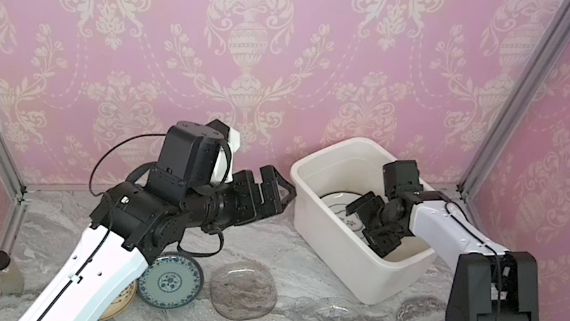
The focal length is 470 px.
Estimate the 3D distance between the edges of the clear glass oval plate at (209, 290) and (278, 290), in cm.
15.3
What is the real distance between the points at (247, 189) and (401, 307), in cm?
58.2
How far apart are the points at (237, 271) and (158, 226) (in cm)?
60.0
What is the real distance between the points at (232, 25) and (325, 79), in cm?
24.1
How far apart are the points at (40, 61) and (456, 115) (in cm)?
94.7
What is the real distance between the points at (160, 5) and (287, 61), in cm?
28.2
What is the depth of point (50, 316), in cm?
45.0
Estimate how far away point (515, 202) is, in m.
1.089
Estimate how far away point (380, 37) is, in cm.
95.4
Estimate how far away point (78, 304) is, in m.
0.455
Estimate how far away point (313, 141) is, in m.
1.160
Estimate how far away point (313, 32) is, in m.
0.948
